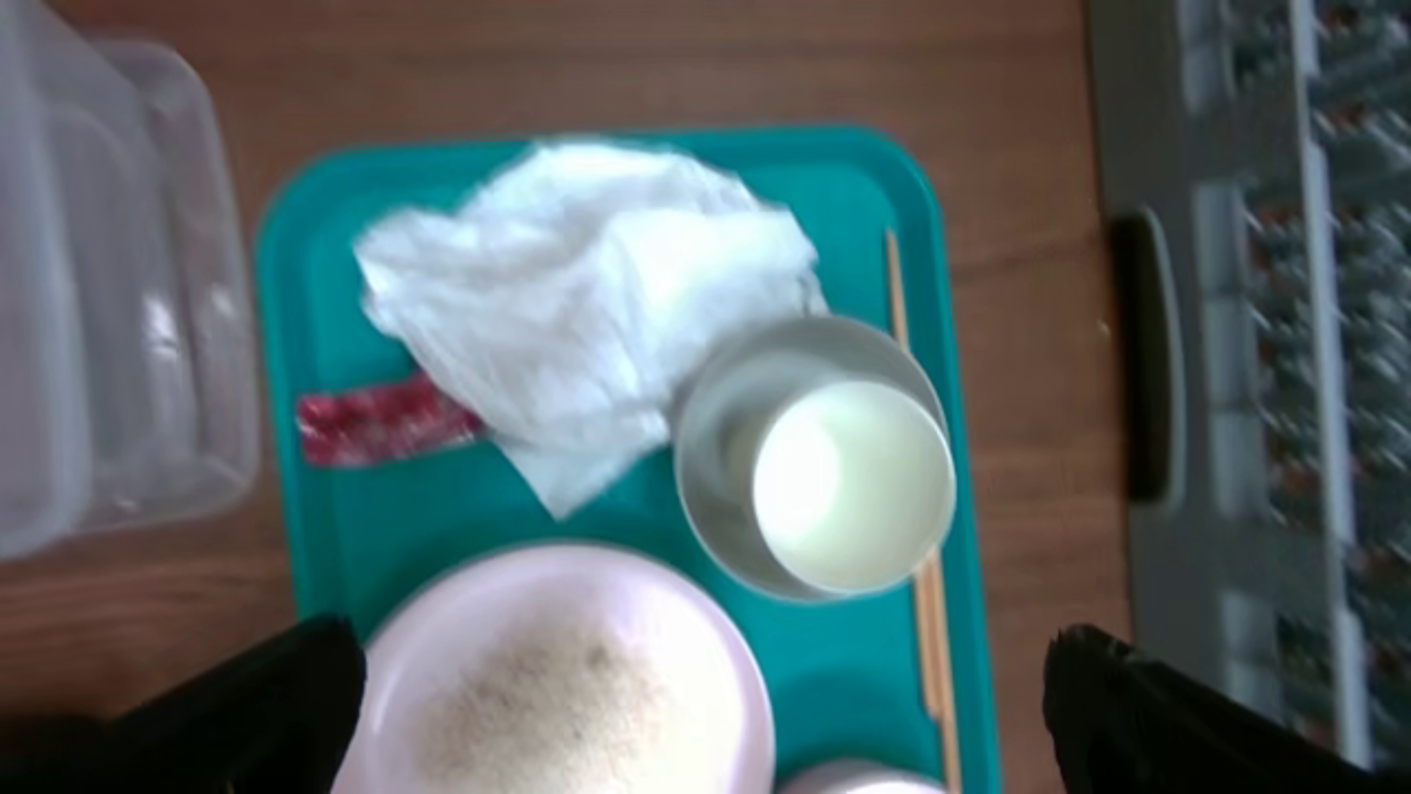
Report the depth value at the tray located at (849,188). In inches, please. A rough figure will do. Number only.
14
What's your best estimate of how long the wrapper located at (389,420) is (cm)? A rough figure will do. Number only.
7
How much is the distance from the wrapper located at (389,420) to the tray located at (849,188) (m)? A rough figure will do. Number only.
0.23
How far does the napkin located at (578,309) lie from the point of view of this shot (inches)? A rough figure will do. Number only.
12
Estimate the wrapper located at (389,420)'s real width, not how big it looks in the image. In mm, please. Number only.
29
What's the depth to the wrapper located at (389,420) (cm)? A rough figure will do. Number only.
30
